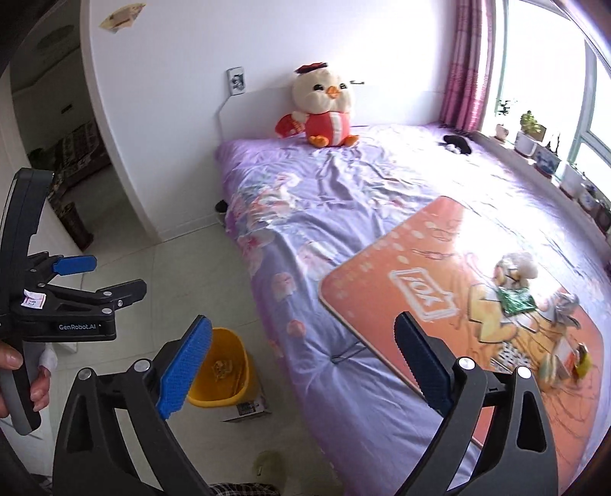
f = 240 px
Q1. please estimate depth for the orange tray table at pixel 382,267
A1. 11.5 inches

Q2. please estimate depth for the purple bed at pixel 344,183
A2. 34.6 inches

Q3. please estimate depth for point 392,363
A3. 8.0 inches

